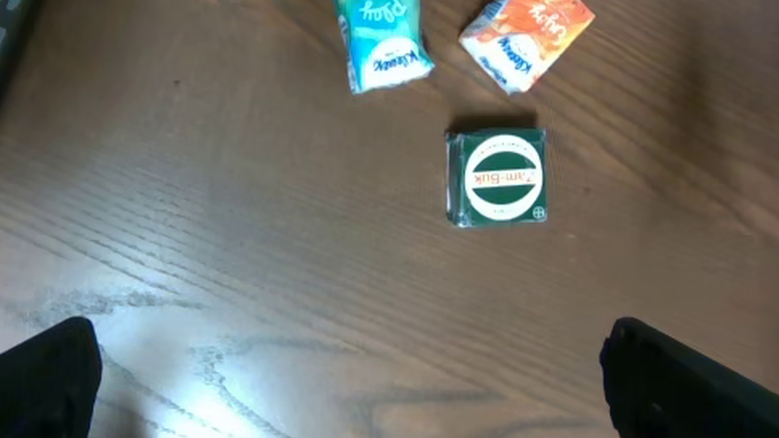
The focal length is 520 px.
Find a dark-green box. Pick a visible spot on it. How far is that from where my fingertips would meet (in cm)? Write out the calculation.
Where the fingertips would meet: pixel (342, 350), depth ≈ 9.5 cm
Dark-green box: pixel (494, 157), depth ≈ 34.0 cm
Forward = object depth - fingertip depth = 34.0 - 9.5 = 24.5 cm
Right of the fingertips ≈ 9.7 cm
Down from the fingertips ≈ -3.9 cm
Straight-line distance = √(forward² + right² + down²) = √(24.5² + 9.7² + (-3.9)²) = 26.6 cm
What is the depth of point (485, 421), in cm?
38.0
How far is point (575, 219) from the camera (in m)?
0.38
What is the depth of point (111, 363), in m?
0.33
